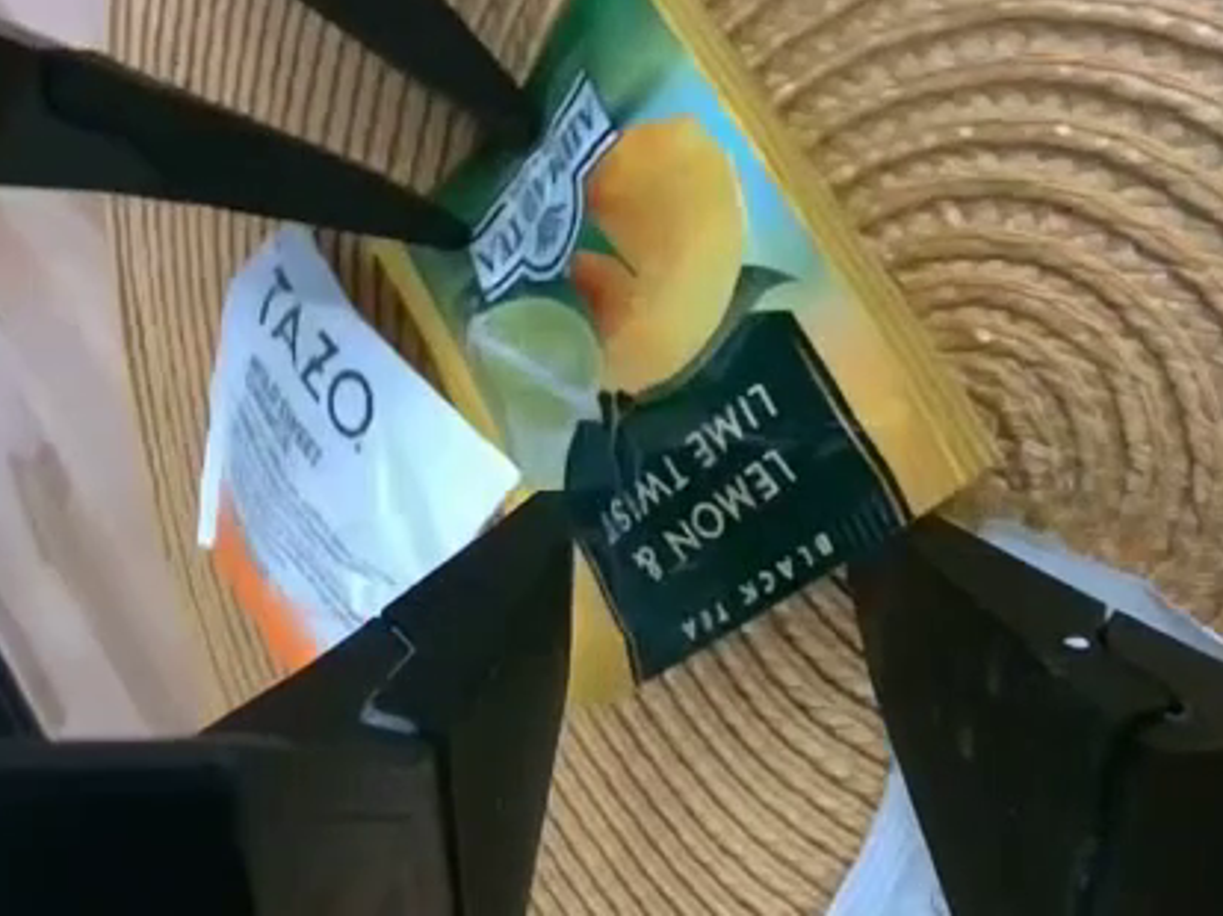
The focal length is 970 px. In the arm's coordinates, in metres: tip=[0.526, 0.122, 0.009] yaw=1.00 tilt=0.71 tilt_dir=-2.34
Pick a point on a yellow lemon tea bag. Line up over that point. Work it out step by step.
Yellow lemon tea bag: at (683, 350)
Spot straight below the gripper: (735, 547)
Error right in the picture ≈ -0.008 m
Error up in the picture ≈ 0.022 m
Picture right, in the arm's axes = (cos(yaw), sin(yaw)) = (cos(1.00), sin(1.00)) = (0.540, 0.841)
Picture up, in the arm's axes = (-sin(yaw), cos(yaw)) = (-0.841, 0.540)
Move = error right × picture right + error up × picture up = -0.008 × (0.540, 0.841) + 0.022 × (-0.841, 0.540) = (-0.023, 0.005) m
New position = tip + move = (0.526, 0.122) + (-0.023, 0.005) = (0.503, 0.127) m
Distance to move = √((-0.023)² + 0.005²) = 0.024 m
Lined up to begin with (within 0.02 m)? 0.024 ≥ 0.02, so no
